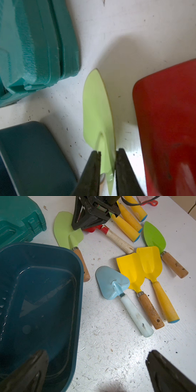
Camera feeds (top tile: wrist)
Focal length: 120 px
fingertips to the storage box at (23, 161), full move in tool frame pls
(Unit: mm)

95 to the left / 44 down / 26 forward

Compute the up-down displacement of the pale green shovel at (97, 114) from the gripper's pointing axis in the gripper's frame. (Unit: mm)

18 up

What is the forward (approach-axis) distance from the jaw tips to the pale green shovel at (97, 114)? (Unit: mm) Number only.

27

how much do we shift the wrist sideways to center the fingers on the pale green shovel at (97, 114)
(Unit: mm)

7 to the left

